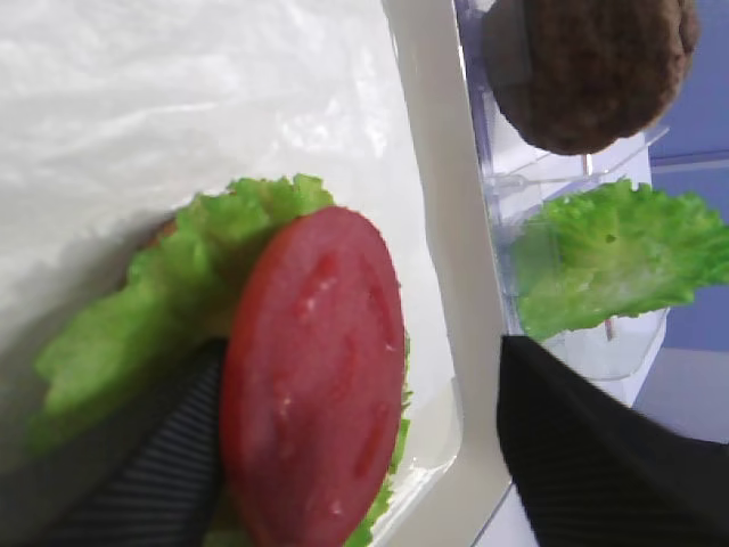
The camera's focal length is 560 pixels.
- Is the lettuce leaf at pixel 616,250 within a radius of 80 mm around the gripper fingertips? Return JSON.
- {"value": false}
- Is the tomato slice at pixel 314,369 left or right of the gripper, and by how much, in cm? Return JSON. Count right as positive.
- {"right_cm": -1.2}
